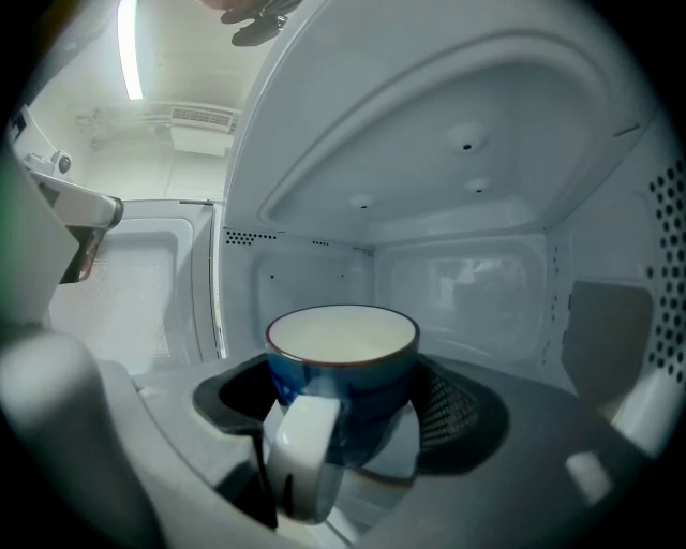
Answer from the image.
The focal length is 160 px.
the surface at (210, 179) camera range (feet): 6.9
